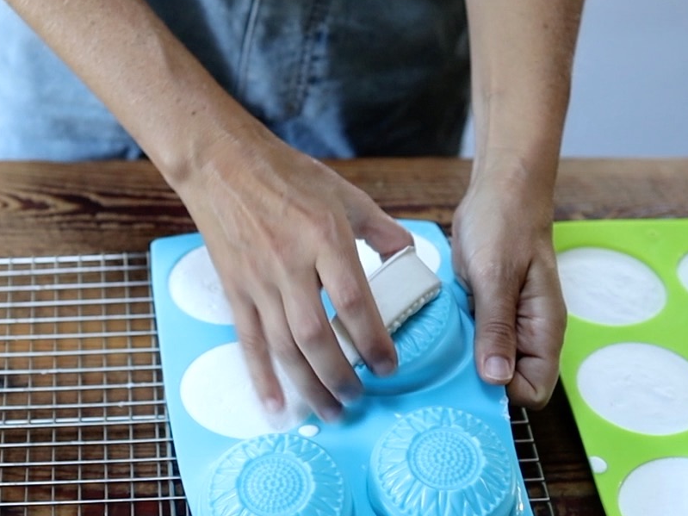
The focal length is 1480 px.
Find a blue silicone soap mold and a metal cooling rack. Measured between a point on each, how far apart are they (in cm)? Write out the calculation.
Blue silicone soap mold: at (353, 473), depth ≈ 76.1 cm
Metal cooling rack: at (64, 460), depth ≈ 79.1 cm
Offset in the image plane ≈ 15.0 cm
Depth offset = 79.1 - 76.1 = 3.0 cm
Straight-line distance = sqrt(offset in the image plane^2 + depth offset^2) = sqrt(15.0^2 + 3.0^2) = 15.3 cm
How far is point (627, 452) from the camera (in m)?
0.78
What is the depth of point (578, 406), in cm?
80.3
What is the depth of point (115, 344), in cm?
85.7
